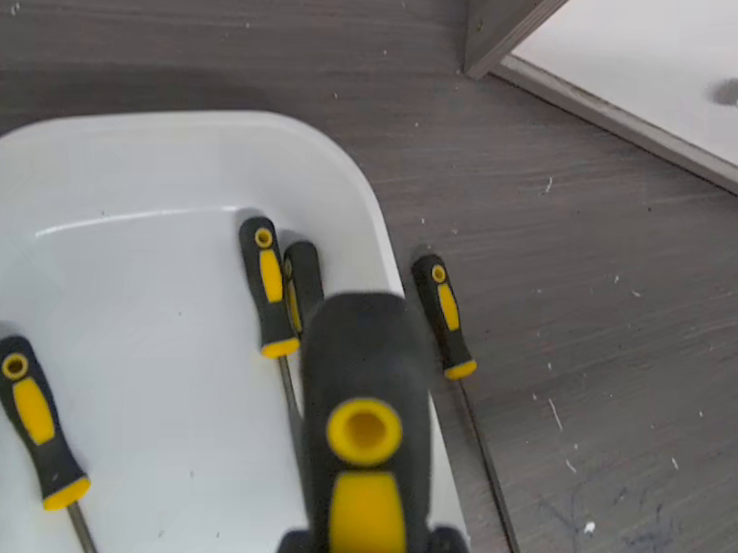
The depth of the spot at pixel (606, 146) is 18.1 inches.
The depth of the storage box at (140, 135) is 9.3 inches.
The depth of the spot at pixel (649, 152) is 19.0 inches.
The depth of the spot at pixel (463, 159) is 15.4 inches.
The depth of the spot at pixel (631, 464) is 15.5 inches.
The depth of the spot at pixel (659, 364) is 16.8 inches.
